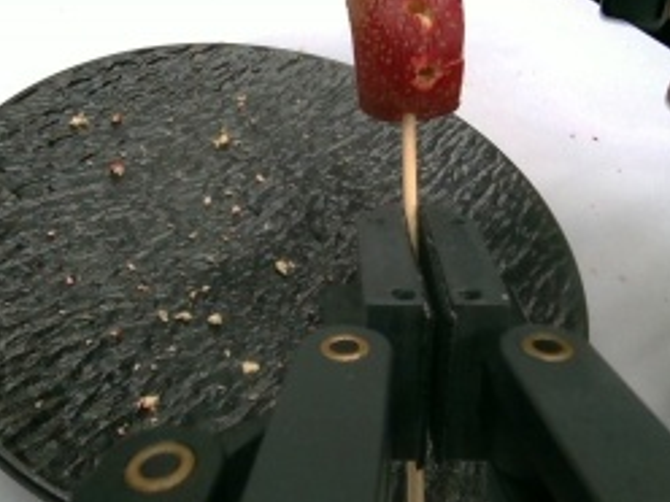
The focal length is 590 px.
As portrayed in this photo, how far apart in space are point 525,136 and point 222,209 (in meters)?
0.177

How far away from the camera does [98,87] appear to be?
21.9 centimetres

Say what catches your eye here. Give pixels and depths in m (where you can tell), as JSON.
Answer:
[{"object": "round black plate", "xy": [114, 233], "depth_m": 0.186}, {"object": "thin wooden skewer", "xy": [406, 174]}]

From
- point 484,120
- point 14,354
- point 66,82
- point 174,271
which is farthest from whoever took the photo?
point 484,120

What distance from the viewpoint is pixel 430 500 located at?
14.2cm

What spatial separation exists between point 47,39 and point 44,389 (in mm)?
189

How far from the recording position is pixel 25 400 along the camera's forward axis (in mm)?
138

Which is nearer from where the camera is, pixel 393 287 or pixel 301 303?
pixel 393 287

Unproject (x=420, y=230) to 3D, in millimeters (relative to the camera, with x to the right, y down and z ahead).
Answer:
(15, -4, 103)

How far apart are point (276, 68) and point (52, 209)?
0.117m

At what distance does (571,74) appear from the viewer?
1.216ft

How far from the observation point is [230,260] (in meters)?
0.192

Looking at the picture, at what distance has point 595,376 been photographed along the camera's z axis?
0.065 meters

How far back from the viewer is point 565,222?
26.2 centimetres

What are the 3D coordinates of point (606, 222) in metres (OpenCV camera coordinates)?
(0.127, -0.013, 0.269)

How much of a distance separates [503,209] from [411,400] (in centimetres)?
16.1

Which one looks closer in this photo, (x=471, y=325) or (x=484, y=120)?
(x=471, y=325)

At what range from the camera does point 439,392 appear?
0.082 metres
